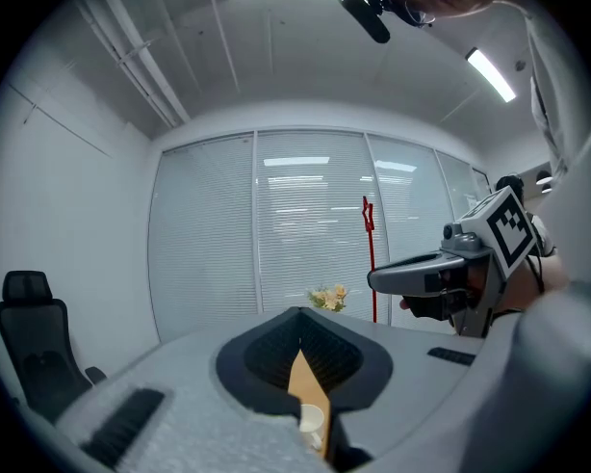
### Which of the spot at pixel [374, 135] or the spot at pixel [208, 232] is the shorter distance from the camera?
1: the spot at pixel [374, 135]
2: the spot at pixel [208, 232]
2

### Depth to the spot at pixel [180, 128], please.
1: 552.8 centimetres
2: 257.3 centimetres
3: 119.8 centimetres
3

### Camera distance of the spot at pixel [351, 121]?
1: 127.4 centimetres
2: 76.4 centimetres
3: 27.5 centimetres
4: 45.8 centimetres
1

